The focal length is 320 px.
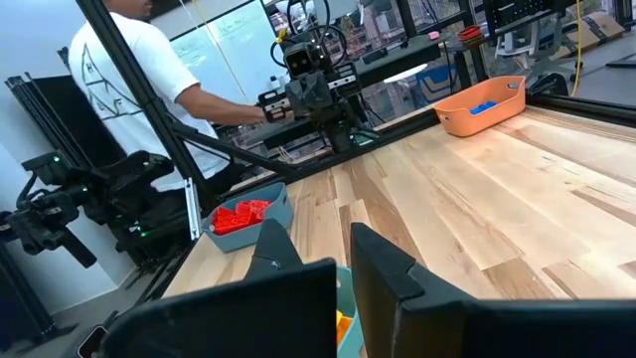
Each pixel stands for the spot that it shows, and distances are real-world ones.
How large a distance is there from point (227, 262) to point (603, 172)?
53.2 cm

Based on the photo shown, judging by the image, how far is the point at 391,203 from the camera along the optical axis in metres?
0.495

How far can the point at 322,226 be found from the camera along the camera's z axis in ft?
1.713

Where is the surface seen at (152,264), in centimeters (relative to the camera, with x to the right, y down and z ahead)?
(-156.9, 76.7, 293.7)

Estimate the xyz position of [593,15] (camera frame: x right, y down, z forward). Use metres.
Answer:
(2.707, -1.654, 3.220)

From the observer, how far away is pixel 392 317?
69 millimetres

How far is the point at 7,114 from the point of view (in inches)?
91.76

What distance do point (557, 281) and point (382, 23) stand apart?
10.809 feet

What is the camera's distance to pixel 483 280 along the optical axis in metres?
0.297

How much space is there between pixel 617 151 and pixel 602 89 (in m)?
2.838

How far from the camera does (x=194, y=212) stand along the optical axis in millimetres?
731

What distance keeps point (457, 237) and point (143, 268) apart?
10.567 feet

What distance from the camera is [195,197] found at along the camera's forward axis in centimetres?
75.1

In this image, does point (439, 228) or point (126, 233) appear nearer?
point (439, 228)

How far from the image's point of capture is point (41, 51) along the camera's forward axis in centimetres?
260.8

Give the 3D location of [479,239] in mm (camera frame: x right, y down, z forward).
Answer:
(168, 64, 349)

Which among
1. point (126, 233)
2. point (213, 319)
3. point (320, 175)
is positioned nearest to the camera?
point (213, 319)

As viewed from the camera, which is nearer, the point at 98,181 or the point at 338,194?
the point at 338,194

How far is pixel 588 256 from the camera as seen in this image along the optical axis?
0.905ft

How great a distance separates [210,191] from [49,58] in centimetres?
290.0

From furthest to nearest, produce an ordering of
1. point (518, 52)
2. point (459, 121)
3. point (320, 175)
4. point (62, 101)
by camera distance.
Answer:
1. point (518, 52)
2. point (62, 101)
3. point (320, 175)
4. point (459, 121)

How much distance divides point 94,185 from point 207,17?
2.861 metres

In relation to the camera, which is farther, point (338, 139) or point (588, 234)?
point (338, 139)
